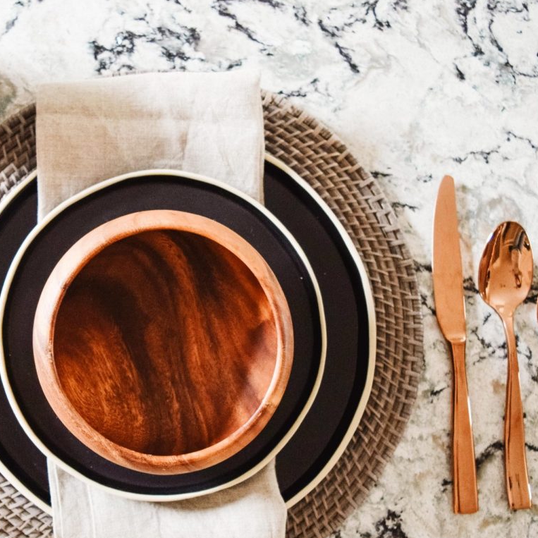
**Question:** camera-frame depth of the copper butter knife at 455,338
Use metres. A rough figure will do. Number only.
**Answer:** 0.67

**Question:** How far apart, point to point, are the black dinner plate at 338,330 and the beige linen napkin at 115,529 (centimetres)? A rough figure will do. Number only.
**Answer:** 19

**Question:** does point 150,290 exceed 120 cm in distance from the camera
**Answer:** No.

